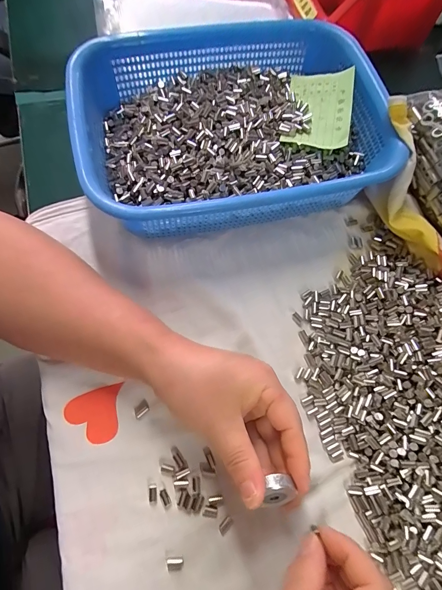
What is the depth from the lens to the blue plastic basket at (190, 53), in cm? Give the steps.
Edge pixels: (71, 145), (388, 105)
Actual size parallel to the image plane ~ 31.3 cm
Size in the image = sqrt((388 - 71)**2 + (145 - 105)**2) = 320 px
Focal length ~ 330 px
Depth = focal length * actual size / size in the image = 330 * 31.3 / 320 = 32.3 cm
